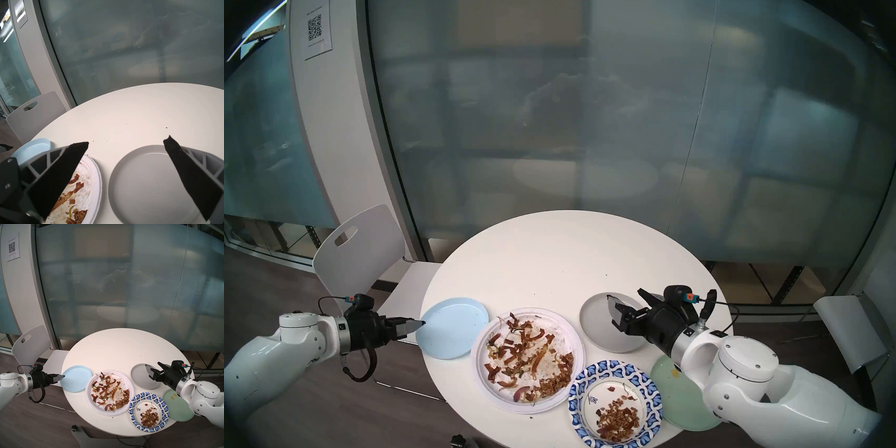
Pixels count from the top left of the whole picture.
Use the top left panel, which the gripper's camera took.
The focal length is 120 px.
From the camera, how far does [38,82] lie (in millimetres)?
1387

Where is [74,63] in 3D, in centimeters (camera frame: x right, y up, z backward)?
(-33.2, 42.2, -105.0)

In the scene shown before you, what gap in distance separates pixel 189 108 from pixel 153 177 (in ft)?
0.963

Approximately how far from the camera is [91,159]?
0.316 metres

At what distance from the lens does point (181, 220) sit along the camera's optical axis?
0.493 feet

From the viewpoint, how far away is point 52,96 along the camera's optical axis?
105.4cm

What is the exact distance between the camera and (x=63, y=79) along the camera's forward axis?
1.196m

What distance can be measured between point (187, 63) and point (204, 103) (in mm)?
382

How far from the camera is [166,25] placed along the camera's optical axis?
0.602m

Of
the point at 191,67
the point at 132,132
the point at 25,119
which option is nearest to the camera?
the point at 132,132

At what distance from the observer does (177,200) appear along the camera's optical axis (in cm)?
18.4

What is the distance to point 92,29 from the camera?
81.7 cm

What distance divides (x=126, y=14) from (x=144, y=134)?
73.1cm

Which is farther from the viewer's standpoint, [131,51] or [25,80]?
[25,80]

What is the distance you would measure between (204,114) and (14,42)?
2273mm

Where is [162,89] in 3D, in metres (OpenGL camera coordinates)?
(0.259, 0.118, -0.599)

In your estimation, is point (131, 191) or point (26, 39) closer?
point (131, 191)
